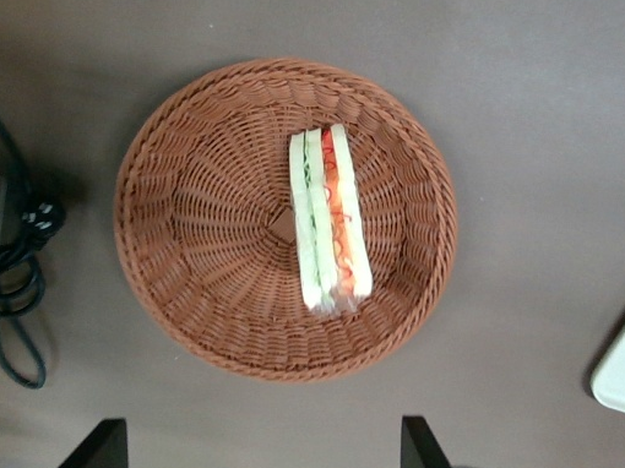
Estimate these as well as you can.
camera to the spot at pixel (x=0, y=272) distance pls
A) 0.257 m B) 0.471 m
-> B)
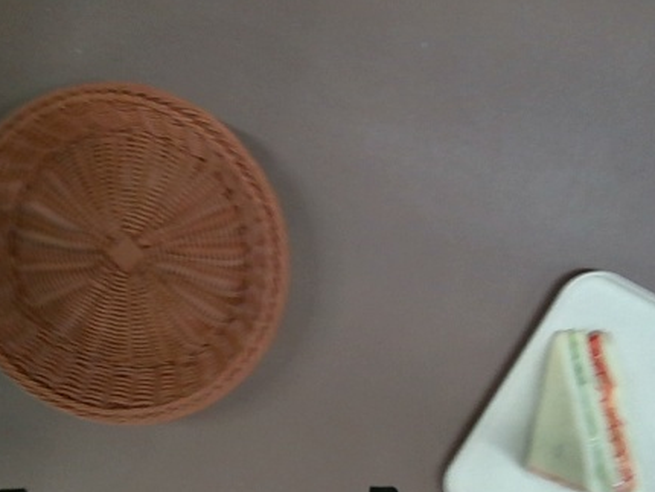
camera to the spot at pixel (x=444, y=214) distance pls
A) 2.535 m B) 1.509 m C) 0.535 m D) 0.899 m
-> C)
